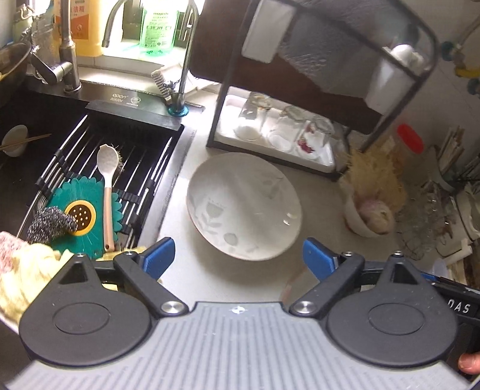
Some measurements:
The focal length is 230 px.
1. narrower than 9.3 inches, the white plate located at (242,203)?
Yes.
2. I'd like to know the distance between the black dish rack located at (144,137) and the white plate located at (242,203). Use a full sentence.
Between the black dish rack located at (144,137) and the white plate located at (242,203), the distance is 9.7 inches.
3. From this vantage point, how far off is the white plate located at (242,203)? Use a full sentence.
From where the picture was taken, the white plate located at (242,203) is about 14.7 inches away.
